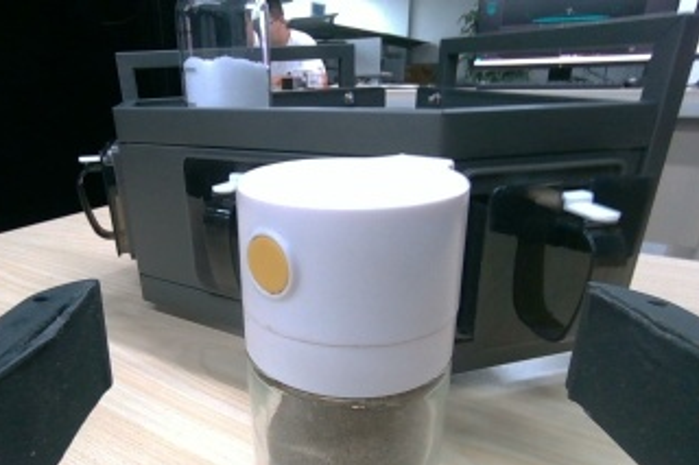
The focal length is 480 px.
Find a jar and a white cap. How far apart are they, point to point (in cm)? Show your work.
Jar: at (223, 44), depth ~ 30.1 cm
White cap: at (352, 223), depth ~ 10.8 cm
Difference in the image plane ~ 14.2 cm
Depth difference = 30.1 - 10.8 = 19.3 cm
Total distance = sqrt(difference in the image plane**2 + depth difference**2) = sqrt(14.2**2 + 19.3**2) = 24.0 cm
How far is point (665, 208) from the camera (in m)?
1.414
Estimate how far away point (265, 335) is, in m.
0.130
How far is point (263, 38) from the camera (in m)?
0.310
